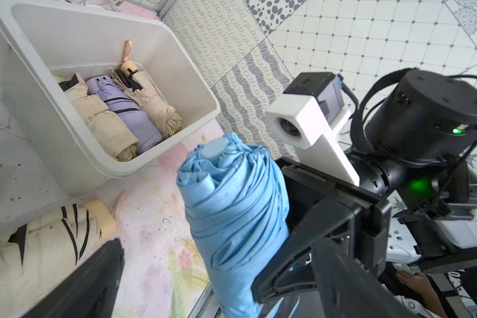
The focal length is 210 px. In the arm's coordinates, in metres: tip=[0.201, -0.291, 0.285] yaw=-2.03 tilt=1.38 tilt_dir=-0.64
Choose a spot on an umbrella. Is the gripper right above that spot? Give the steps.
Umbrella: at (233, 210)
Spot straight below the gripper: below the picture
Gap right in the picture ≈ 0.009 m
Gap up in the picture ≈ 0.021 m
Picture right, in the arm's axes = (cos(yaw), sin(yaw)) = (cos(-2.03), sin(-2.03)) = (-0.443, -0.896)
Picture up, in the arm's axes = (-sin(yaw), cos(yaw)) = (0.896, -0.443)
Move = gap right × picture right + gap up × picture up = 0.009 × (-0.443, -0.896) + 0.021 × (0.896, -0.443) = (0.015, -0.017) m
Target = tip + move = (0.201, -0.291) + (0.015, -0.017) = (0.216, -0.308) m
Distance to move = √(0.015² + (-0.017)²) = 0.023 m
Lined up (within 0.02 m)? 0.023 ≥ 0.02, so no
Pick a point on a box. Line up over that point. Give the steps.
Box: at (78, 38)
Spot straight below the gripper: below the picture
Gap right in the picture ≈ -0.143 m
Gap up in the picture ≈ 0.275 m
Picture right, in the arm's axes = (cos(yaw), sin(yaw)) = (cos(-2.03), sin(-2.03)) = (-0.443, -0.896)
Picture up, in the arm's axes = (-sin(yaw), cos(yaw)) = (0.896, -0.443)
Move = gap right × picture right + gap up × picture up = -0.143 × (-0.443, -0.896) + 0.275 × (0.896, -0.443) = (0.310, 0.006) m
Target = tip + move = (0.201, -0.291) + (0.310, 0.006) = (0.511, -0.285) m
Distance to move = √(0.310² + 0.006²) = 0.310 m
Already lined up (within 0.02 m)? 0.310 ≥ 0.02, so no
